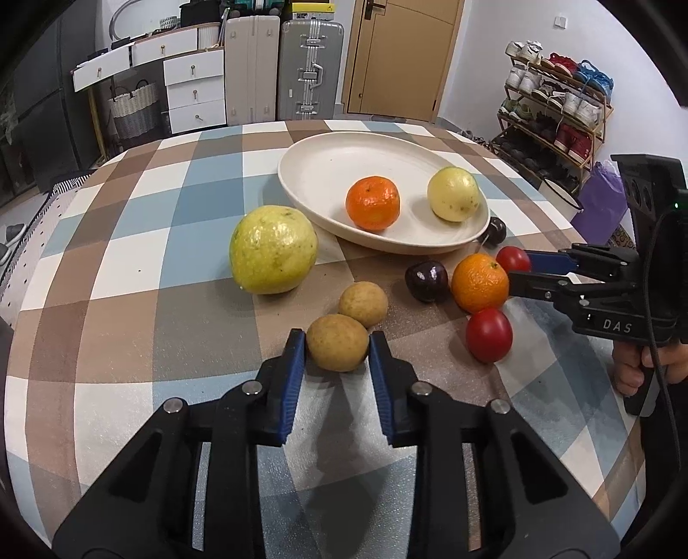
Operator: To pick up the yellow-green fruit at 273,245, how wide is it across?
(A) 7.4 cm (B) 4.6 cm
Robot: B
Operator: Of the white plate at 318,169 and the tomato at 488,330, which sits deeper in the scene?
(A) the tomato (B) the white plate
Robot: B
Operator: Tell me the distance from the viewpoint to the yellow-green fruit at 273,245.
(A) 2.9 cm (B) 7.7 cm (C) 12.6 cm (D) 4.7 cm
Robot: C
